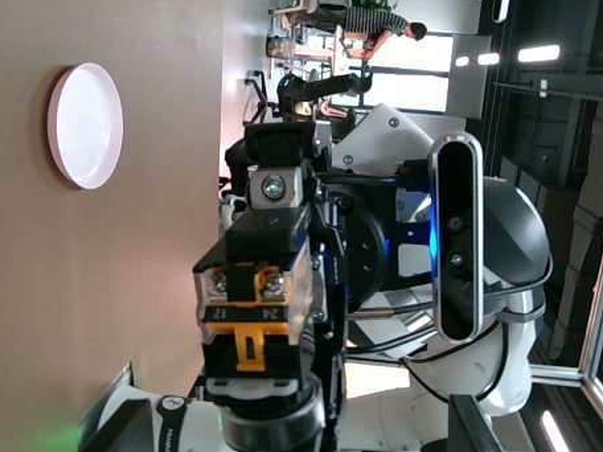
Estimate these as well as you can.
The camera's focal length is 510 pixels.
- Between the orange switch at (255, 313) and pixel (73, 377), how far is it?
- ~812 millimetres.
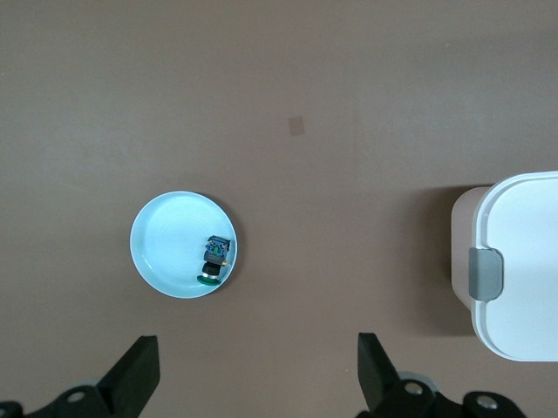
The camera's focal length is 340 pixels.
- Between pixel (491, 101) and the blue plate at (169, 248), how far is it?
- ~581 millimetres.
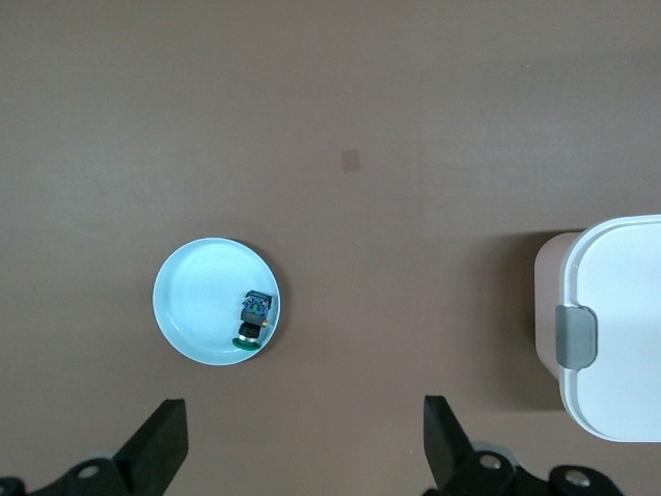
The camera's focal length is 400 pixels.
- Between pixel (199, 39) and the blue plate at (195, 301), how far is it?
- ~370 millimetres.
